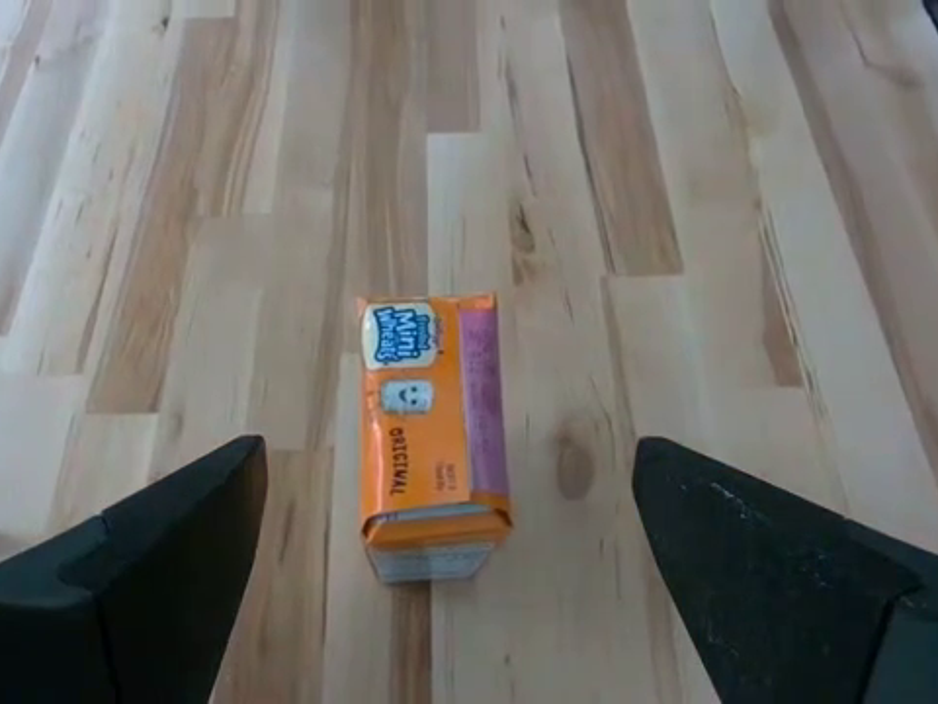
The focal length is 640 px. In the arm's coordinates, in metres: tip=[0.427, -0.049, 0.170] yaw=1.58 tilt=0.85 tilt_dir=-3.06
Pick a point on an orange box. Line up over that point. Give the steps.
Orange box: at (432, 482)
Where the gripper would land: (459, 548)
Gap right in the image ≈ -0.006 m
Gap up in the image ≈ 0.014 m
Image right, in the arm's axes = (cos(yaw), sin(yaw)) = (cos(1.58), sin(1.58)) = (-0.009, 1.000)
Image up, in the arm's axes = (-sin(yaw), cos(yaw)) = (-1.000, -0.009)
Move = gap right * image right + gap up * image up = -0.006 * (-0.009, 1.000) + 0.014 * (-1.000, -0.009) = (-0.014, -0.006) m
New position = tip + move = (0.427, -0.049) + (-0.014, -0.006) = (0.413, -0.055) m
Length of the move = sqrt((-0.014)^2 + (-0.006)^2) = 0.015 m
Already lined up (within 0.02 m)? 0.015 < 0.02, so yes
